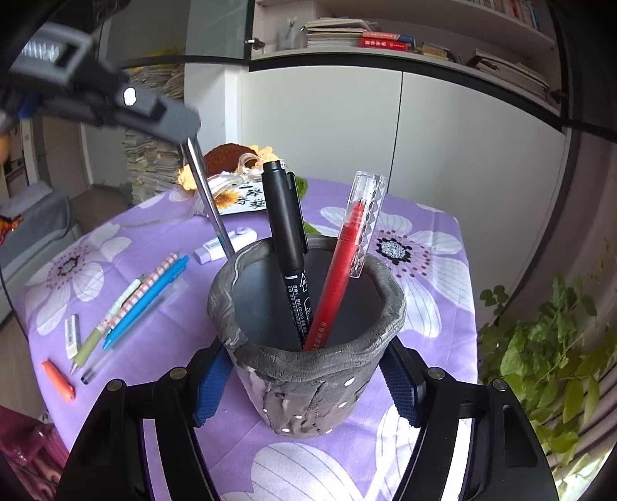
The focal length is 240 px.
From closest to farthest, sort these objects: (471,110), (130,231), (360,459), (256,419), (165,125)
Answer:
(165,125)
(360,459)
(256,419)
(130,231)
(471,110)

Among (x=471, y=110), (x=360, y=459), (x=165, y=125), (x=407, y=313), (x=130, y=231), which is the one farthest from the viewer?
(x=471, y=110)

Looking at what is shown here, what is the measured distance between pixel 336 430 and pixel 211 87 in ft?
3.072

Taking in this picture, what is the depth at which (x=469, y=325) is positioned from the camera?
18.9 centimetres

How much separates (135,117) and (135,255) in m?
0.247

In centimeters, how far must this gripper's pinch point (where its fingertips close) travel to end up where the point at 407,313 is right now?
12.2

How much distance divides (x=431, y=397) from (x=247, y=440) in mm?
113

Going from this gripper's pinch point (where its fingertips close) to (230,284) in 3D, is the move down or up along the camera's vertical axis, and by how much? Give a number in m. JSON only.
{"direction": "up", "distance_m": 0.029}

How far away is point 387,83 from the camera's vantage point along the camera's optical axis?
475 millimetres

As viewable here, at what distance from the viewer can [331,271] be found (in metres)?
0.099

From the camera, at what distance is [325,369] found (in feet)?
0.200

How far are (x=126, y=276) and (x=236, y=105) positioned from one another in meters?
0.729

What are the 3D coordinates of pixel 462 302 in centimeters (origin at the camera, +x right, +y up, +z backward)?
(16.9, -4.2, -21.6)

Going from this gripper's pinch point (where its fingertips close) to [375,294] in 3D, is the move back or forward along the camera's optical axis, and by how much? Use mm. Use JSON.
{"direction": "back", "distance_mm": 37}

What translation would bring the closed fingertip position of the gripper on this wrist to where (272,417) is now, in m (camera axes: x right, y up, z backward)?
(-0.017, -0.035, 0.036)

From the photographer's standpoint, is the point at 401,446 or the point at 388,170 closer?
the point at 401,446

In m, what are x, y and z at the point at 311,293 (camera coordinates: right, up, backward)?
(0.003, -0.015, -0.117)

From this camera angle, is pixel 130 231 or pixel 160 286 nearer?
pixel 160 286

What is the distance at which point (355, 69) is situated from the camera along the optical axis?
485mm

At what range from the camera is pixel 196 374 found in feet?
0.248

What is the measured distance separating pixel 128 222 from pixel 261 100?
0.585 meters

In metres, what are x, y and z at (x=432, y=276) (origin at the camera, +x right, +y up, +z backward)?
(0.148, -0.015, -0.251)

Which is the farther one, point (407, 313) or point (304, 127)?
point (304, 127)

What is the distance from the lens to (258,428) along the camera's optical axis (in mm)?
122

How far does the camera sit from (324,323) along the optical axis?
101 mm

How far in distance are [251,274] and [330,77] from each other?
0.692 metres

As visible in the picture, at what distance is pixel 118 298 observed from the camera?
0.646 ft
